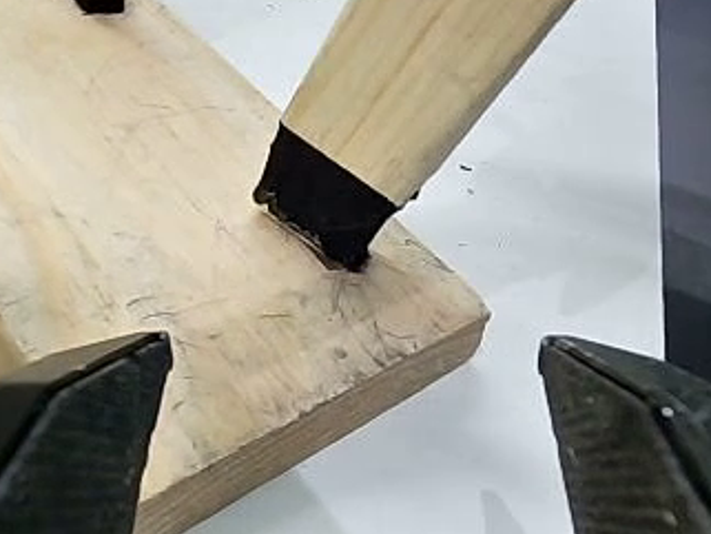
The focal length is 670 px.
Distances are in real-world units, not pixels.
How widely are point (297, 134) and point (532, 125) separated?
0.548 feet

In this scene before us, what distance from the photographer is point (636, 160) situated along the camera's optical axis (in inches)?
11.65

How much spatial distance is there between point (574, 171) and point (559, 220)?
0.122 feet

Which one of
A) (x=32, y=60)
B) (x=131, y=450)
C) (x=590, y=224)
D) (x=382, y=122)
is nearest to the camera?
(x=131, y=450)

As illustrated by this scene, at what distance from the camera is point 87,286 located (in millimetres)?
148

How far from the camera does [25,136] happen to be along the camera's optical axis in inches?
7.10

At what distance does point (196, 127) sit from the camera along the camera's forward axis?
20.6 cm

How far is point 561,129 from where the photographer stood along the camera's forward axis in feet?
0.99

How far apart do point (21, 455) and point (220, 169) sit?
14.1cm

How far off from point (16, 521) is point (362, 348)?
103mm

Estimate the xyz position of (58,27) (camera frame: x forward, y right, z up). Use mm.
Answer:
(221, -93, 75)

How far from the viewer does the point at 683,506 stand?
0.06 metres

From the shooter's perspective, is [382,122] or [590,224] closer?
[382,122]

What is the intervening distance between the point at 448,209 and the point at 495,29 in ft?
0.38

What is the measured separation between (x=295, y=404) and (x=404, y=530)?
1.64 inches

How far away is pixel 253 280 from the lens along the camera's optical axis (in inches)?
6.54

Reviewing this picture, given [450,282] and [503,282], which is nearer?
[450,282]

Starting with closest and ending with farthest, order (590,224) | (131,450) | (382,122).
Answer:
(131,450) < (382,122) < (590,224)

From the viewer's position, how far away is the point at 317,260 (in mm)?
176

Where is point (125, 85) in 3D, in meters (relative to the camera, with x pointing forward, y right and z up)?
(0.209, -0.069, 0.054)

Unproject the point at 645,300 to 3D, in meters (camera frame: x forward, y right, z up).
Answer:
(0.229, 0.100, -0.012)

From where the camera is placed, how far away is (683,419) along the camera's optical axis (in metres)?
0.07
